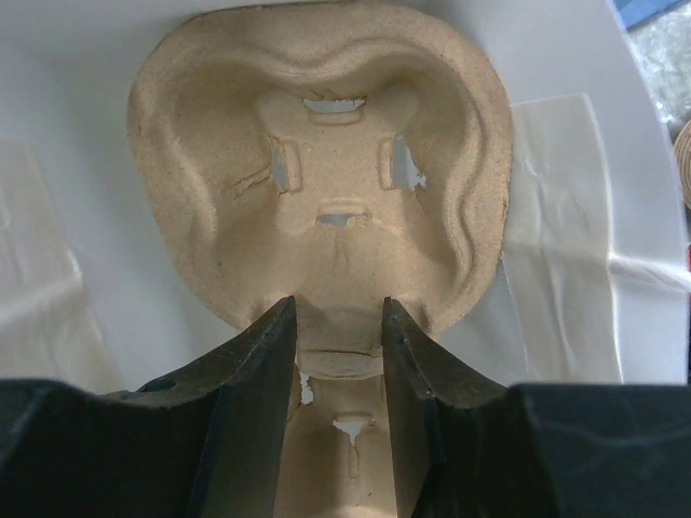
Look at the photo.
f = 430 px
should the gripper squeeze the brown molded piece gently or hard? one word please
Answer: gently
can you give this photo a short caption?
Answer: a gripper reaches over a brown cup carrier lying in a white container.
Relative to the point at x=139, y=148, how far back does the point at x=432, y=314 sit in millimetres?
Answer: 23 mm.
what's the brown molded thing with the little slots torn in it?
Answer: it looks like a cup carrier made of molded pulp.
